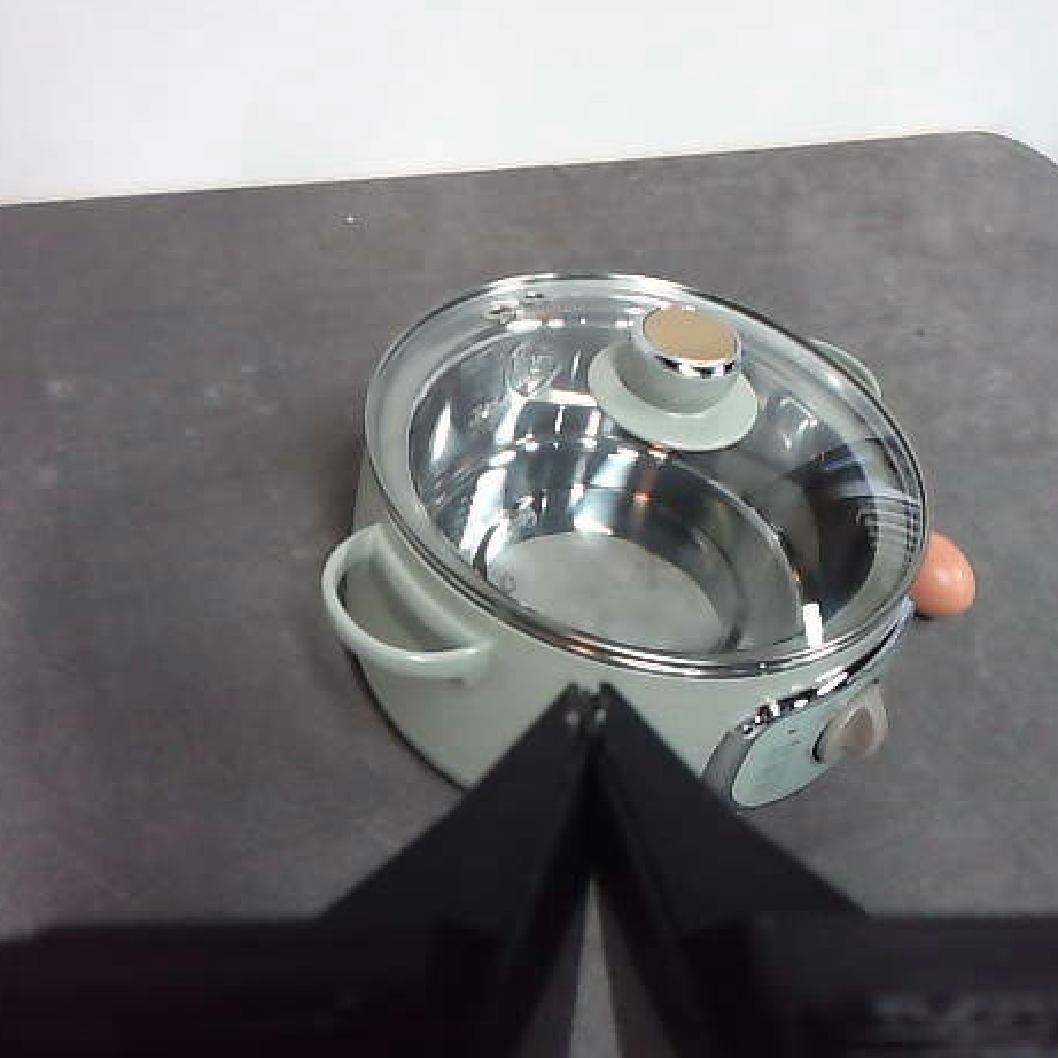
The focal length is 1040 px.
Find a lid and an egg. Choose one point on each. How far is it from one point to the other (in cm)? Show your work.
Lid: at (634, 471), depth ~ 53.1 cm
Egg: at (942, 593), depth ~ 56.3 cm
Difference in the image plane ~ 17.9 cm
Depth difference = 56.3 - 53.1 = 3.2 cm
Straight-line distance = sqrt(difference in the image plane**2 + depth difference**2) = sqrt(17.9**2 + 3.2**2) = 18.2 cm
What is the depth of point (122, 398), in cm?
58.8
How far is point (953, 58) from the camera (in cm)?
100.6
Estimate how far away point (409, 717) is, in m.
0.431
